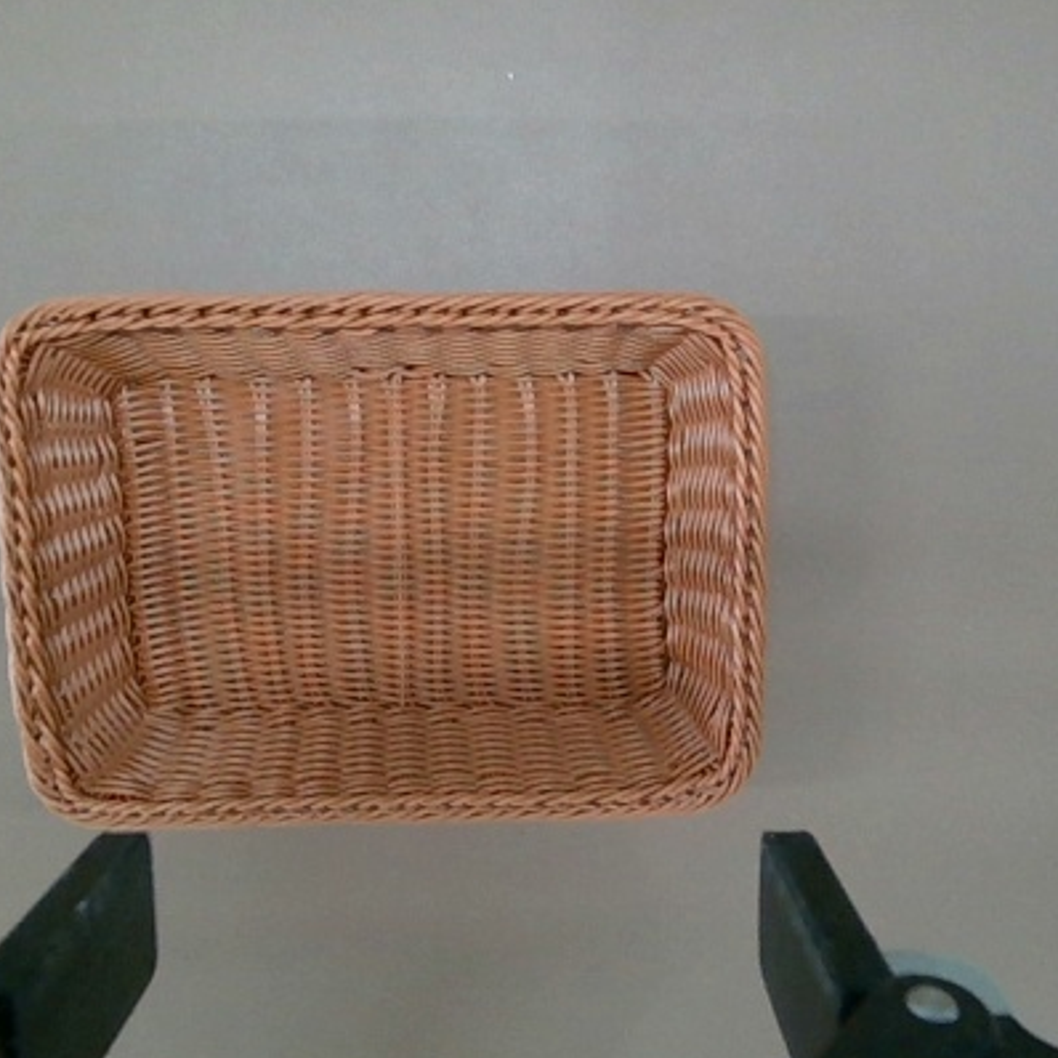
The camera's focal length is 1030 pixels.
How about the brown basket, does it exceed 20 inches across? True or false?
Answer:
False
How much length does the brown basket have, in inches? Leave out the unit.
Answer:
13
